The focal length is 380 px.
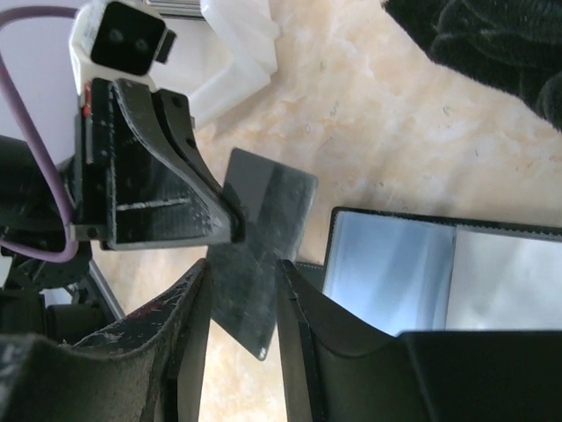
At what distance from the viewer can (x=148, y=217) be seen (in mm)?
206

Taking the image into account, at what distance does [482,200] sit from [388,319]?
81mm

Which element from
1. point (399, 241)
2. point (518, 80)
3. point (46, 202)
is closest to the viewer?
point (518, 80)

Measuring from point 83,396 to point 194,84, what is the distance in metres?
0.379

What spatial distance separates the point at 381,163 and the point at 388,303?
0.284 feet

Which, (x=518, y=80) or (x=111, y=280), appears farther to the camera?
(x=111, y=280)

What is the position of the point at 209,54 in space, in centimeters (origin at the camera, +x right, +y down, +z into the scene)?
(-7.4, -16.1, 38.7)

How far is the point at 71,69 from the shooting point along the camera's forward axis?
60.7 cm

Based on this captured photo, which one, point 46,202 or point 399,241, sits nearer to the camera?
point 399,241

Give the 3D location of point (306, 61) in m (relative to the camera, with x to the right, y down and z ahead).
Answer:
(0.020, -0.117, 0.298)

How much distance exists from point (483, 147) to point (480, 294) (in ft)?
0.248

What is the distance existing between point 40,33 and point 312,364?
0.691 m

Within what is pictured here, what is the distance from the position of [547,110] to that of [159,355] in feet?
0.518

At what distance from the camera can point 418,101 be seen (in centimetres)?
23.2

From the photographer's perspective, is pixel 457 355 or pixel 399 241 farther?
pixel 399 241

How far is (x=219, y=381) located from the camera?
1.076ft

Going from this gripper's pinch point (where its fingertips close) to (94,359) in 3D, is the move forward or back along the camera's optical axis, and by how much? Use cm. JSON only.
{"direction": "back", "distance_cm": 10.8}

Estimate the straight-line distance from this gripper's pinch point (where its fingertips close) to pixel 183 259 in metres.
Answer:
0.254

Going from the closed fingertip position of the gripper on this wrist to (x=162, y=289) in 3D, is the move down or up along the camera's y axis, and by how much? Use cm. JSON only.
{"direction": "down", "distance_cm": 6.5}

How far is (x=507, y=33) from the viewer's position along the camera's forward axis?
167mm

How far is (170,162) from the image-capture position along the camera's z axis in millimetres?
197

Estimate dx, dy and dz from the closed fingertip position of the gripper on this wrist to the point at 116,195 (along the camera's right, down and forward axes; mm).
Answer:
(-79, -30, 61)

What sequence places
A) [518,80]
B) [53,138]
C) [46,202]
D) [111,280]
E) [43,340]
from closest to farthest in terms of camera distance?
[43,340], [518,80], [46,202], [111,280], [53,138]

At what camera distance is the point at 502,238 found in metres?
0.184

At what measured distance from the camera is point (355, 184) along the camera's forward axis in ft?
0.839

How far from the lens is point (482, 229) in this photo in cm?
19.0

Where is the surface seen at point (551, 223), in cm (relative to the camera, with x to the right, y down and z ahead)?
(12.4, 0.6, 18.2)
